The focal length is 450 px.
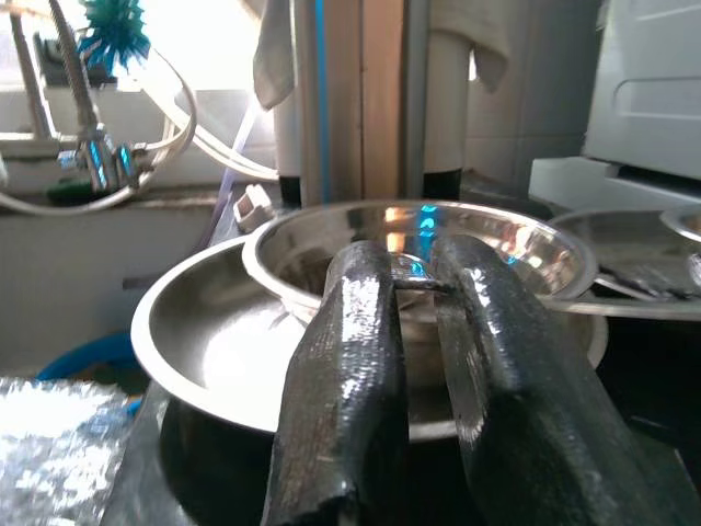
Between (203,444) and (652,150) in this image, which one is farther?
(652,150)

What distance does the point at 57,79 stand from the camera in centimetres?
51.6

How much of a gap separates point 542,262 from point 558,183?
362 mm

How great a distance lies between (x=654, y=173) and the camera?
1.322ft

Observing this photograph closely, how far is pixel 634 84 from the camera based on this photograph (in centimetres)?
40.5

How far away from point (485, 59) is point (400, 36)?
160mm

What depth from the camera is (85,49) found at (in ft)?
1.21

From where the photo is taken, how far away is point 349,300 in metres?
0.07

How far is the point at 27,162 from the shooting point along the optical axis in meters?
0.51

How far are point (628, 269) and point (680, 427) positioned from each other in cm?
11.0

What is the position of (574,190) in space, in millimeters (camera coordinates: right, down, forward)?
(250, -75, 476)

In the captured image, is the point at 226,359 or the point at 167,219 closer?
the point at 226,359

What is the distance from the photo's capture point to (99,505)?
127mm

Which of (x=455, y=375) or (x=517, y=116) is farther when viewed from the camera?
(x=517, y=116)

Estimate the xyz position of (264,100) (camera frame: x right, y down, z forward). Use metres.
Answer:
(-0.080, -0.155, 0.428)

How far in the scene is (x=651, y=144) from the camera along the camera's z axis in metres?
0.39

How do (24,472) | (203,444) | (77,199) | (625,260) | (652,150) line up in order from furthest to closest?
(77,199) → (652,150) → (625,260) → (203,444) → (24,472)

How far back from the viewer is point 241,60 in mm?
523

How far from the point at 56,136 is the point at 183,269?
401mm

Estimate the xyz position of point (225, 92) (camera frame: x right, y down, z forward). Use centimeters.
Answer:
(-14.7, -20.1, 53.0)

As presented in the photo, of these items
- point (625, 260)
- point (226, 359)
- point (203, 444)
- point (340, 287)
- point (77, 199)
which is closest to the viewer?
point (340, 287)

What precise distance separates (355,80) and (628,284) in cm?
23.1

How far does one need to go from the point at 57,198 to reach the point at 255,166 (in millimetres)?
230
